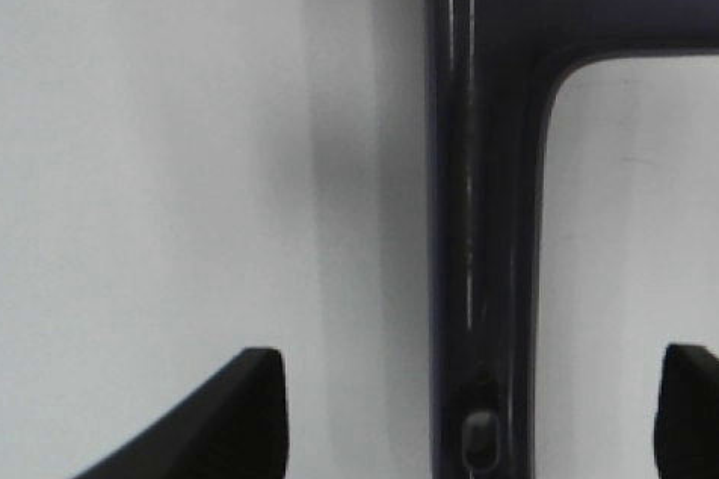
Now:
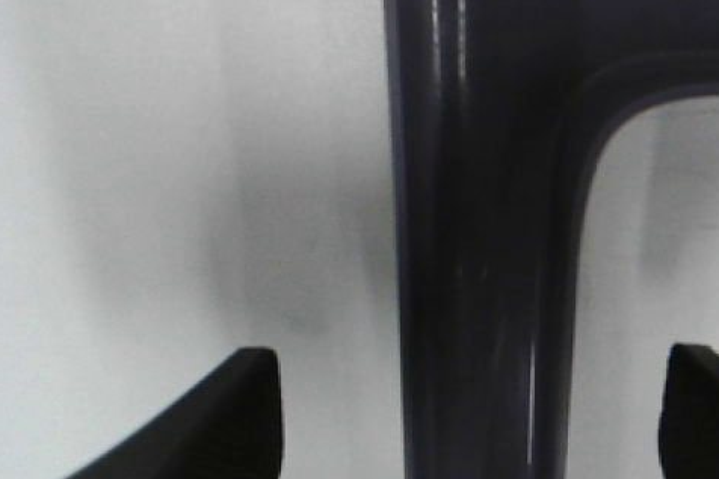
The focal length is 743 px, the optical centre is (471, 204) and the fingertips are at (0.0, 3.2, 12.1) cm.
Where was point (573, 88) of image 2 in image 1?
[534, 65]
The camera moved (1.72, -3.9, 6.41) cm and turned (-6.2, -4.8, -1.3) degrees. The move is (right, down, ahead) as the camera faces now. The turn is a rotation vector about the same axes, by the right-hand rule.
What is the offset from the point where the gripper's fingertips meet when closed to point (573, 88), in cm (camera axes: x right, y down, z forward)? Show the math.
In image 1: (534, 65)
Lens distortion: small
With the camera's turn undone = (534, 65) rotated by (6.2, 4.8, 1.3) degrees = (604, -20)
Shift in y = -20 − 88 = -108 px
Pixels from centre = -20 − 204 = -224 px
Depth = (focal length × move down − pixels from centre × move ahead) / shift = (743 × (-3.9) − (-224) × 6.41) / (-108) = (-2897.7 − (-1435.84)) / (-108) = -1461.86 / (-108) = 13.5 cm
Right of the camera = (x − centre x) × depth / focal length = (573 − 471) × 13.5 / 743 = 1.9 cm
Down from the camera = (y − centre y) × depth / focal length = (88 − 204) × 13.5 / 743 = -2.1 cm
Offset = (right, down, depth) − fingertips = (1.9, -2.1, 13.5) − (0.0, 3.2, 12.1) = (1.9, -5.3, 1.4) cm
Would closing now pinch that exact spot? no
